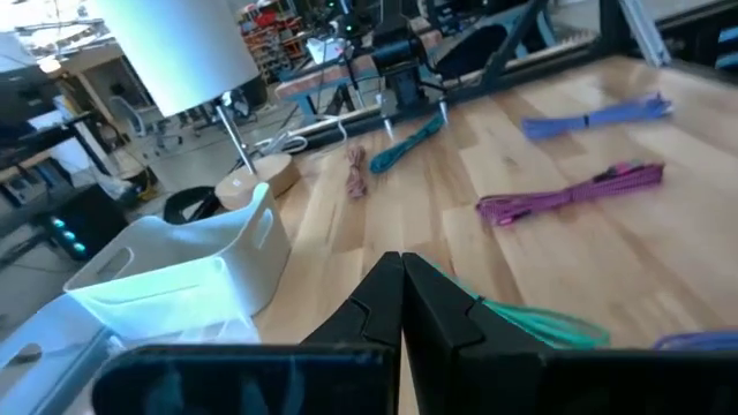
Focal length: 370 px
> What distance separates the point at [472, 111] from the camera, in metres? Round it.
0.65
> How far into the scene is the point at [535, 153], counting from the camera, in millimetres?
451
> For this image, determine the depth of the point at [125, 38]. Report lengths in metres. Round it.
0.48
